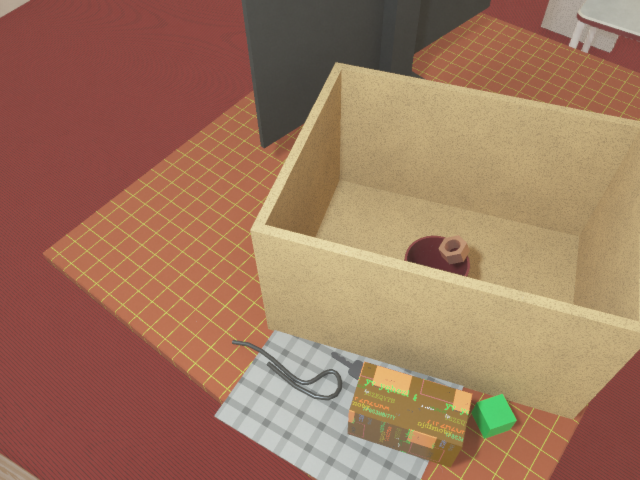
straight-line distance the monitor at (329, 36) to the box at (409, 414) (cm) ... 52.2
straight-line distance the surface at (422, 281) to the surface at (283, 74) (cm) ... 38.1
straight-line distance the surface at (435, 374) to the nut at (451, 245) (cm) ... 16.8
